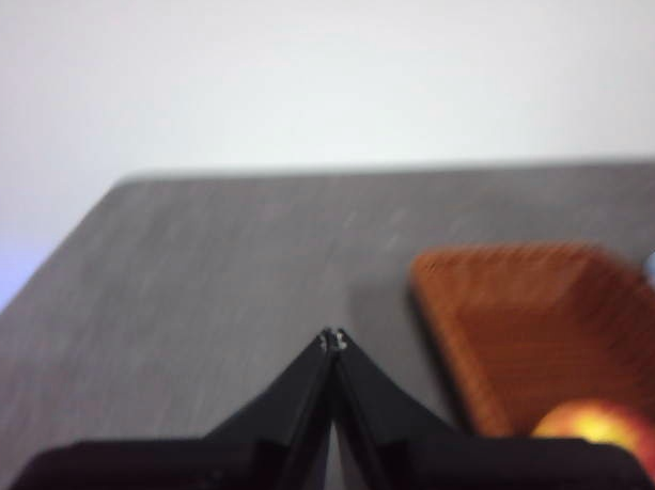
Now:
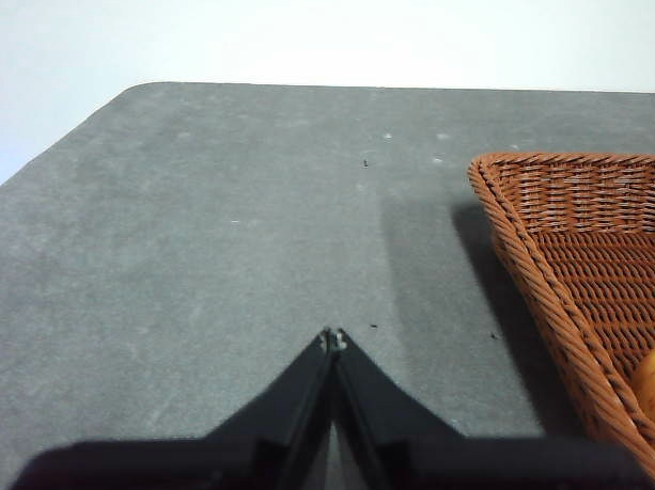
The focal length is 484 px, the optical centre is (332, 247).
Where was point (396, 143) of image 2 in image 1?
[356, 227]
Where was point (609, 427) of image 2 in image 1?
hidden
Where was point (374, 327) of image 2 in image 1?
hidden
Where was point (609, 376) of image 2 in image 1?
hidden
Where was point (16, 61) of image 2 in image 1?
[14, 163]
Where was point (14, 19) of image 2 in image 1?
[13, 128]
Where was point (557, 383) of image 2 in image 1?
hidden
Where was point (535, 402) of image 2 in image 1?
hidden
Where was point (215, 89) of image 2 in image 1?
[196, 179]
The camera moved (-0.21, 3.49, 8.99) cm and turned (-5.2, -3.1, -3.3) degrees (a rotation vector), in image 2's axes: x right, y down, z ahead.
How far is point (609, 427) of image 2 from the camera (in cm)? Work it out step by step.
Match in image 1: hidden, so can't triangulate
Depth by eye ~ 17.9 cm
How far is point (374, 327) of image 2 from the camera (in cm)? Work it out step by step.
Match in image 1: hidden, so can't triangulate
Depth by eye ~ 30.4 cm
